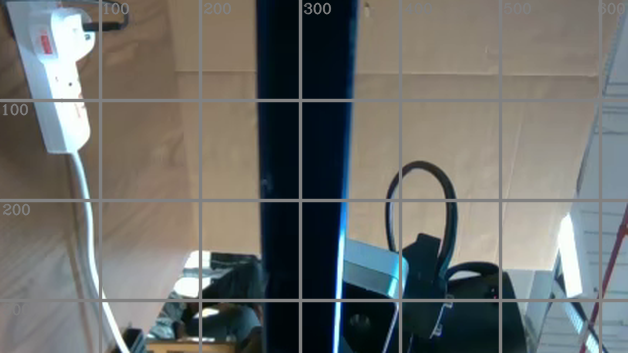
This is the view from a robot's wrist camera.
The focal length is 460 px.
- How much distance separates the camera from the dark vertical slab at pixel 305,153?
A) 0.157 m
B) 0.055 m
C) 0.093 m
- B
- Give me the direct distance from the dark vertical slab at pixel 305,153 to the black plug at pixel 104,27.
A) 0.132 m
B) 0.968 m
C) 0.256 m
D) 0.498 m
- D
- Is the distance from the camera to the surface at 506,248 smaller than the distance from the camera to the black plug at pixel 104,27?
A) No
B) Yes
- A
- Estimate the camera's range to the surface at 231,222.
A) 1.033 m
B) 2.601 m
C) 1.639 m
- A
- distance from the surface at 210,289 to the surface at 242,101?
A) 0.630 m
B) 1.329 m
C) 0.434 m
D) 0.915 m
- B
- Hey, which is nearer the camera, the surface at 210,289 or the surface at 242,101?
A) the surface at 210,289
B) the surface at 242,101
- B
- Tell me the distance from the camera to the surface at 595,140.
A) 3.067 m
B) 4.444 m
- A
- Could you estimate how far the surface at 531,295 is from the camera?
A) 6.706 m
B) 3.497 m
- B
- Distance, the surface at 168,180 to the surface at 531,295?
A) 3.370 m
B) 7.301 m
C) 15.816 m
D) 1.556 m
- A
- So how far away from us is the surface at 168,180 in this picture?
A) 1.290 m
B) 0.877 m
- B
